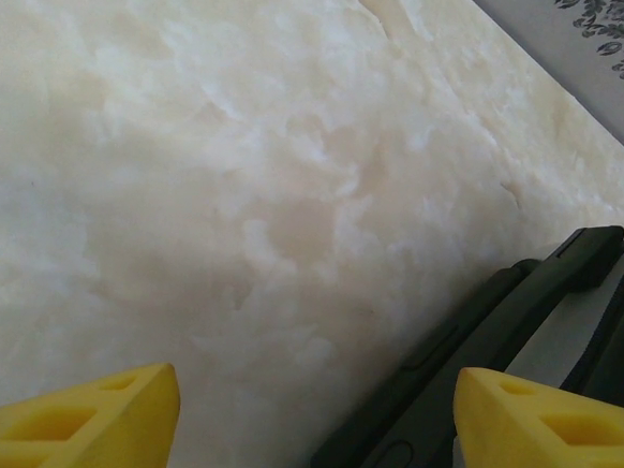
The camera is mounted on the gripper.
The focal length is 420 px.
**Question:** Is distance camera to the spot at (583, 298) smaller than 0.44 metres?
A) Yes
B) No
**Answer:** A

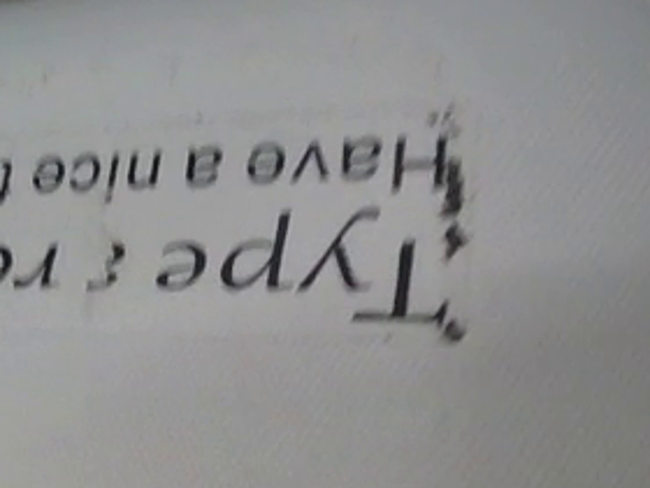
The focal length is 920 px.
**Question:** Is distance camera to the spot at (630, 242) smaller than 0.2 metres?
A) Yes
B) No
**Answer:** A

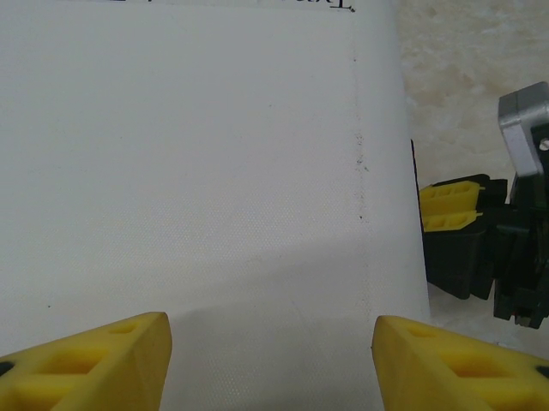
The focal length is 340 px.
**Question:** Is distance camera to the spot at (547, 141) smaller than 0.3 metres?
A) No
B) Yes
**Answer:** B

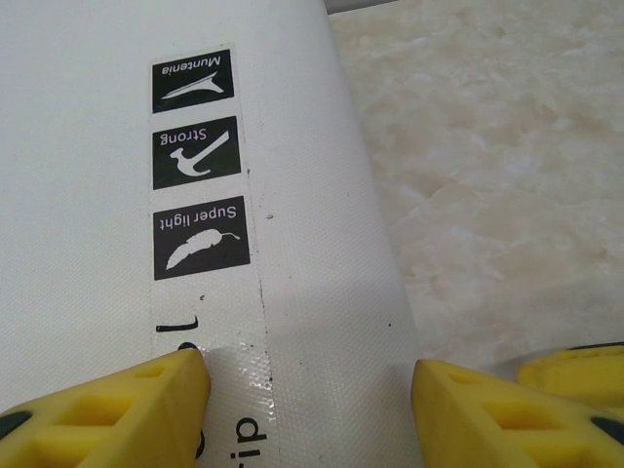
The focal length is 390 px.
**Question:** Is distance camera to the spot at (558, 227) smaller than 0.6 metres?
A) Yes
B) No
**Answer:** A

